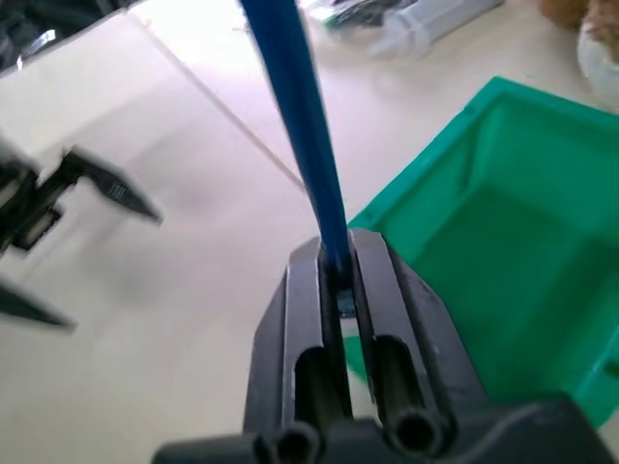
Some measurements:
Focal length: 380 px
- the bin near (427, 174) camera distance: 0.213 m
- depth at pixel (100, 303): 0.263 m
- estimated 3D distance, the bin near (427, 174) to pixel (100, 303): 0.231 m
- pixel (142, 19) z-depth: 0.529 m
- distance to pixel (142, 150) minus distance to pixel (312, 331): 0.297 m
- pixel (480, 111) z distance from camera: 0.221 m
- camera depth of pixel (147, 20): 0.526 m
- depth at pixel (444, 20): 0.377 m
